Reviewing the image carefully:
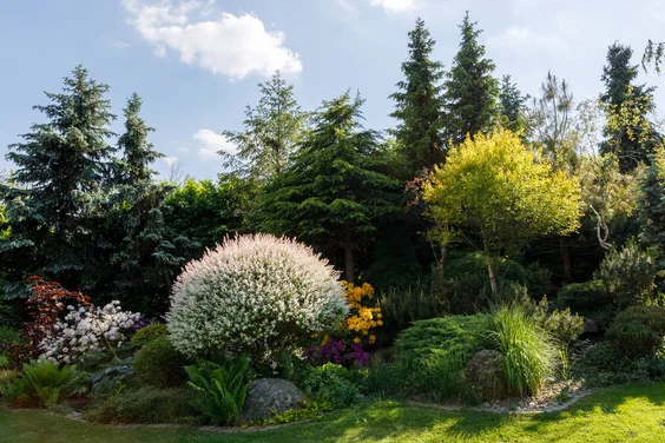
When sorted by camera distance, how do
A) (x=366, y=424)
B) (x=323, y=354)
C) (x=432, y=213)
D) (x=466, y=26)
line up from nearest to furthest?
(x=366, y=424) → (x=323, y=354) → (x=432, y=213) → (x=466, y=26)

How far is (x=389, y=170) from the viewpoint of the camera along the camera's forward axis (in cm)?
1395

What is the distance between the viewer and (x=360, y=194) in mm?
13072

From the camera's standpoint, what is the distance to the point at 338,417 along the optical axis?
17.1 feet

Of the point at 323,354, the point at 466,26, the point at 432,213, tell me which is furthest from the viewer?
the point at 466,26

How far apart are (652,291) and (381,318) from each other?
6019 millimetres

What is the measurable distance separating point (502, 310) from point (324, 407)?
287cm

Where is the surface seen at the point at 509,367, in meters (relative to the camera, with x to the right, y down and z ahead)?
(2.26, 1.86, 5.62)

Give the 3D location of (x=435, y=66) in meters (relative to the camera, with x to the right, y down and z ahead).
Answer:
(3.81, -5.73, 16.11)

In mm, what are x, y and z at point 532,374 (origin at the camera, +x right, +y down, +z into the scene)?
(2560, 1956, 5641)

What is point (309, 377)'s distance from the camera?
6.17 metres

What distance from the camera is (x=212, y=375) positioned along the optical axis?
5437 millimetres

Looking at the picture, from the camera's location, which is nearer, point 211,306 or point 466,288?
point 211,306

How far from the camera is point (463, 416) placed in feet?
16.7

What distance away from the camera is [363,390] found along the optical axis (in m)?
6.17

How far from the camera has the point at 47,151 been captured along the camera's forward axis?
38.4 ft

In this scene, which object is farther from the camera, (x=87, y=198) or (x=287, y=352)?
(x=87, y=198)

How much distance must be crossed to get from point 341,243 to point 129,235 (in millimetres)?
6287

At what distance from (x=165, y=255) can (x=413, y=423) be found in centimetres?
966

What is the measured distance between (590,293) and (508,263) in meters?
1.99

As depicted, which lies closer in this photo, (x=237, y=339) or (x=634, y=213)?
(x=237, y=339)

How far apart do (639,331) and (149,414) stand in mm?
7061

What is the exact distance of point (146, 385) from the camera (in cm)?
638
